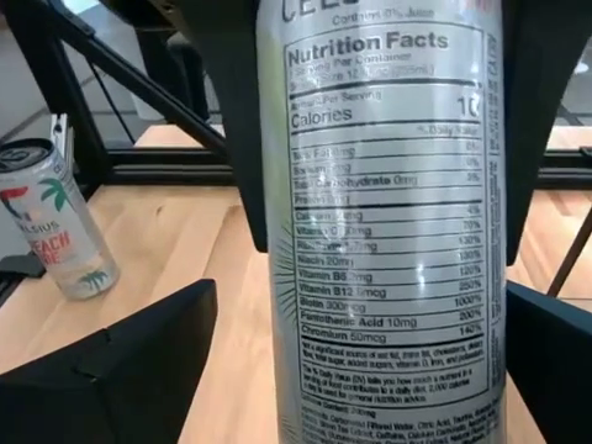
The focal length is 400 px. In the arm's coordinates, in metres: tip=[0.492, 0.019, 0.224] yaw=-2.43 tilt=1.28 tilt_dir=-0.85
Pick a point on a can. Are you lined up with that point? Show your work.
Can: at (389, 222)
Going straight down, the gripper lands at: (355, 292)
Gap right in the image ~ 0.004 m
Gap up in the image ~ -0.014 m (measured parallel to the ground, though from here the point appears above the landing spot)
Image right, in the arm's axes = (cos(yaw), sin(yaw)) = (cos(-2.43), sin(-2.43)) = (-0.757, -0.653)
Image up, in the arm's axes = (-sin(yaw), cos(yaw)) = (0.653, -0.757)
Move = gap right * image right + gap up * image up = 0.004 * (-0.757, -0.653) + (-0.014) * (0.653, -0.757) = (-0.012, 0.008) m
New position = tip + move = (0.492, 0.019) + (-0.012, 0.008) = (0.480, 0.027) m
Length of the move = sqrt((-0.012)**2 + 0.008**2) = 0.014 m
Lined up (within 0.02 m)? 0.014 < 0.02, so yes
